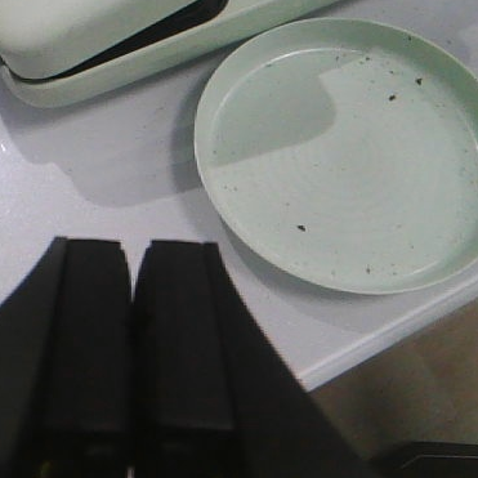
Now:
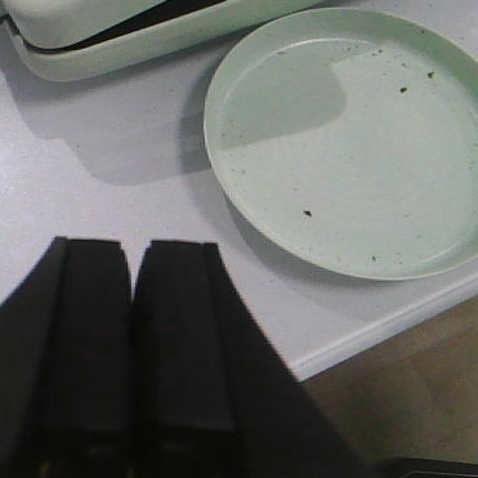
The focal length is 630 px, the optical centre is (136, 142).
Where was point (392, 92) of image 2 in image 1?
[381, 100]
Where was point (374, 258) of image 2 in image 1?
[368, 270]
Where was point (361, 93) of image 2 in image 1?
[350, 103]
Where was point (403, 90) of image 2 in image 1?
[392, 98]
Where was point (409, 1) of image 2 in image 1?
[394, 6]
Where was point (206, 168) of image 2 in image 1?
[198, 186]
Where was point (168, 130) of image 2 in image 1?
[159, 149]
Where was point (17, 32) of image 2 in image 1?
[3, 63]
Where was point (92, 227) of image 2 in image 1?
hidden
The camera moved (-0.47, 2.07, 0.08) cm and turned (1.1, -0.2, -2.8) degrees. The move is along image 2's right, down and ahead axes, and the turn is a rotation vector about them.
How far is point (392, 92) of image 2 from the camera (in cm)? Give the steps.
Match in image 1: (381, 100)
Lens distortion: small
Corrected for the turn = (381, 100) rotated by (-1.1, 0.2, 2.8) degrees = (385, 124)
Shift in y = 124 − 92 = 32 px
Pixels from centre = 124 − 142 = -18 px
Depth = (focal length × move down − pixels from centre × move ahead) ÷ shift = (630 × 2.07 − (-18) × 0.08) ÷ 32 = (1304.1 − (-1.44)) ÷ 32 = 1305.54 ÷ 32 = 40.8 cm
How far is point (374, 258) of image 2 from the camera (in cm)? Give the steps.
Match in image 1: (368, 270)
Lens distortion: small
Corrected for the turn = (368, 270) rotated by (-1.1, 0.2, 2.8) degrees = (365, 294)
Shift in y = 294 − 258 = 36 px
Pixels from centre = 294 − 142 = 152 px
Depth = (focal length × move down − pixels from centre × move ahead) ÷ shift = (630 × 2.07 − 152 × 0.08) ÷ 36 = (1304.1 − 12.16) ÷ 36 = 1291.94 ÷ 36 = 35.9 cm
